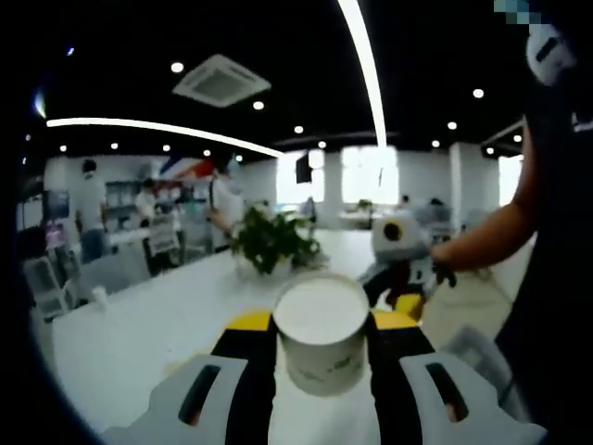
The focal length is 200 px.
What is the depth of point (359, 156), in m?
4.964
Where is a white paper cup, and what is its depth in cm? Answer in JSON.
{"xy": [321, 310], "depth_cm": 10.2}
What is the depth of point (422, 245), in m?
0.224
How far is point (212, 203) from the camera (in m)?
1.359
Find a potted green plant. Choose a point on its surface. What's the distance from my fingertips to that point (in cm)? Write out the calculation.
Where the fingertips would meet: pixel (312, 304), depth ≈ 12.4 cm
Potted green plant: pixel (269, 240), depth ≈ 76.0 cm
Forward = object depth - fingertip depth = 76.0 - 12.4 = 63.6 cm
Right of the fingertips ≈ -18.2 cm
Down from the fingertips ≈ -0.1 cm
Distance = √(forward² + right² + down²) = √(63.6² + (-18.2)² + (-0.1)²) = 66.2 cm
